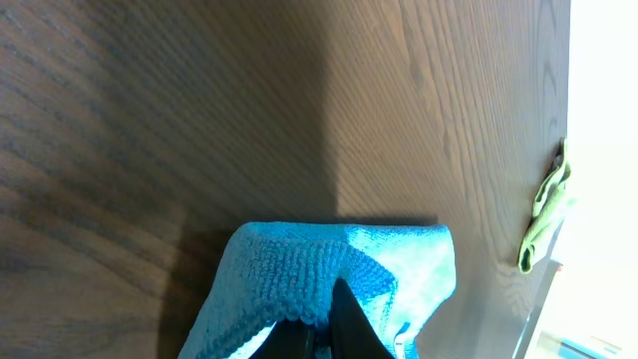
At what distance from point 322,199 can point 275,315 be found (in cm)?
11.2

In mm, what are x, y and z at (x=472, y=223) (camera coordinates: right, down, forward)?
(177, 51, 378)

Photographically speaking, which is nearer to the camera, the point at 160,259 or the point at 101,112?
the point at 101,112

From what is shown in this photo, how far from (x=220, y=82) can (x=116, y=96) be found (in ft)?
0.121

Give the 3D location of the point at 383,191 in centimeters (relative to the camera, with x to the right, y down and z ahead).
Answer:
(4.3, 0.8, 22.6)

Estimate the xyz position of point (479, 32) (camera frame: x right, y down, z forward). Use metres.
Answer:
(0.134, -0.125, 0.271)

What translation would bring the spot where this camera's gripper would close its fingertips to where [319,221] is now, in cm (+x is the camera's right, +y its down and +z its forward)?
(0.0, -1.0, 9.2)

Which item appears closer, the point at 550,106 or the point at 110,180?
the point at 110,180

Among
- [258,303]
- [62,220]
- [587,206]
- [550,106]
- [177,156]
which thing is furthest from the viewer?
[587,206]

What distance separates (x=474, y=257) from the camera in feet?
1.371

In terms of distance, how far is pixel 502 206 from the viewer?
1.489 ft

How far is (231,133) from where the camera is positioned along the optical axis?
0.135 m

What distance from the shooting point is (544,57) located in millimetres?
421

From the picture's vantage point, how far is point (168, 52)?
111 mm

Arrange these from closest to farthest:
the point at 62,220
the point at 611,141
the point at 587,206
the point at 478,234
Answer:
the point at 62,220
the point at 478,234
the point at 611,141
the point at 587,206

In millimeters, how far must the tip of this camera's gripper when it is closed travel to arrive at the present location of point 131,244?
73

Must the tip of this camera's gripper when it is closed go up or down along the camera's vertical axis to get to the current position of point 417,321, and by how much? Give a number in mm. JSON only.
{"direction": "down", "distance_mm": 85}

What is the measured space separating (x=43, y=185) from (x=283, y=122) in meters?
0.091

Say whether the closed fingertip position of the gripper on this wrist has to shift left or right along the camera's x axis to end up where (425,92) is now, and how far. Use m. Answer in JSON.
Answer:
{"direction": "right", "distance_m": 0.076}

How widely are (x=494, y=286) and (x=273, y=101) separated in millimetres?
548

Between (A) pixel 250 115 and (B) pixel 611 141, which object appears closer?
(A) pixel 250 115

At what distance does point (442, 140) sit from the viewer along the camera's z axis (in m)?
0.270

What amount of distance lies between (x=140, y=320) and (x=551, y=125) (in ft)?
2.103

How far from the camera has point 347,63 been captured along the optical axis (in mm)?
171

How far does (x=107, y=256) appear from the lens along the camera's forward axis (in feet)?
0.370

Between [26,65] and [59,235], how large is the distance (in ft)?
0.167

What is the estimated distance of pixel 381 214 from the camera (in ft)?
0.763
